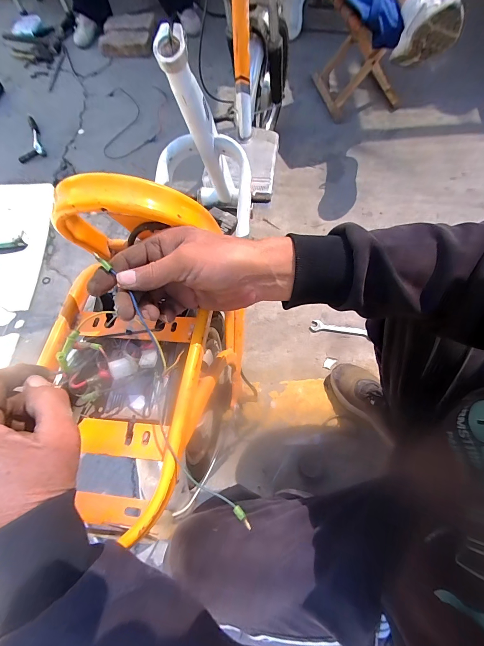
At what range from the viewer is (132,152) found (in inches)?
50.69

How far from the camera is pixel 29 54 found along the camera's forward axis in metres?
1.51

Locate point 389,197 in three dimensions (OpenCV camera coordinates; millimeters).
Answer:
(500, -415, 1022)

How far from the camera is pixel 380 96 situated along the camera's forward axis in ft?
3.92

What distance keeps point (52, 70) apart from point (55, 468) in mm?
1900

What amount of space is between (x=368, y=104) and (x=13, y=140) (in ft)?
4.50

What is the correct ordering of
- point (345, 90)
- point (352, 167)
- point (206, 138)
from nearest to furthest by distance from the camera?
point (206, 138) < point (352, 167) < point (345, 90)

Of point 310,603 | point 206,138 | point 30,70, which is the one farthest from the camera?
point 30,70

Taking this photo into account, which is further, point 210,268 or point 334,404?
point 334,404

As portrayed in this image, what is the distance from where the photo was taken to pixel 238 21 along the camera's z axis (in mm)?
691

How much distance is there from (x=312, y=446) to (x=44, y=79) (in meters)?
1.87

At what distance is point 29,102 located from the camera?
53.73 inches

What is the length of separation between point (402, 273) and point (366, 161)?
0.99m

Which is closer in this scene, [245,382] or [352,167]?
[245,382]

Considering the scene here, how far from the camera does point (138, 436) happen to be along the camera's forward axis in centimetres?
26.8

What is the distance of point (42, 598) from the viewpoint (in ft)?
0.56

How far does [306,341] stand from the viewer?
86.0 cm

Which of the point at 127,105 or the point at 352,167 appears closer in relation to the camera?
the point at 352,167

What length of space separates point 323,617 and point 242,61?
102.5 centimetres

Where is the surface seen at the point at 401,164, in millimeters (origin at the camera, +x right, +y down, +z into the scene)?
(559, -545, 1067)

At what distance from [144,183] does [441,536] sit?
0.43 meters

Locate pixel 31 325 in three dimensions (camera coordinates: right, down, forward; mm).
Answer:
(-636, 16, 937)

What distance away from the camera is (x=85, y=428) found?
27.7cm
